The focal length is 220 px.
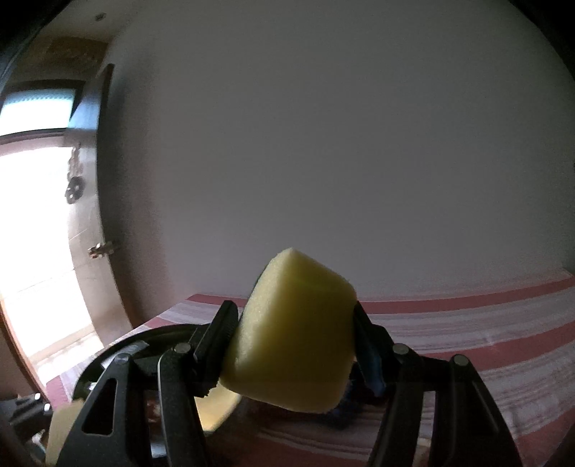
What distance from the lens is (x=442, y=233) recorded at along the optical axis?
1.205 ft

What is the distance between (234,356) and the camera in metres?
0.083

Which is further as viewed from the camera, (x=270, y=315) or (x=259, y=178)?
(x=259, y=178)

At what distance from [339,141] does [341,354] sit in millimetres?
411

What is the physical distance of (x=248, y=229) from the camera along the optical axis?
1.766ft

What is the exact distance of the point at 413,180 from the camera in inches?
14.46

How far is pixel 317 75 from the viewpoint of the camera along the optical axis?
14.80 inches

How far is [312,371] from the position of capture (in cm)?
8.6

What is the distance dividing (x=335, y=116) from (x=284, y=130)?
4.56 inches

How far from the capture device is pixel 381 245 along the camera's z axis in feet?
1.394

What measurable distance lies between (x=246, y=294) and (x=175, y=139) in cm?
52.4

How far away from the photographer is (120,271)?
74.1 centimetres

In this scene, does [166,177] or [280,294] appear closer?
[280,294]

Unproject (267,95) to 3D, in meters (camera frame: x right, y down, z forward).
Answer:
(-0.052, -0.352, 0.431)

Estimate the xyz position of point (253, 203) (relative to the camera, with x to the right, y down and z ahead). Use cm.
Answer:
(-8.5, -10.0, 51.5)

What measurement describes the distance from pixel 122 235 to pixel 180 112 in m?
0.605

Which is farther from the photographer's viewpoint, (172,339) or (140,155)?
(140,155)

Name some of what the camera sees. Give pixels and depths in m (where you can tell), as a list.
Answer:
- bright doorway [40, 234]
- thick yellow sponge block [295, 334]: 0.091 m
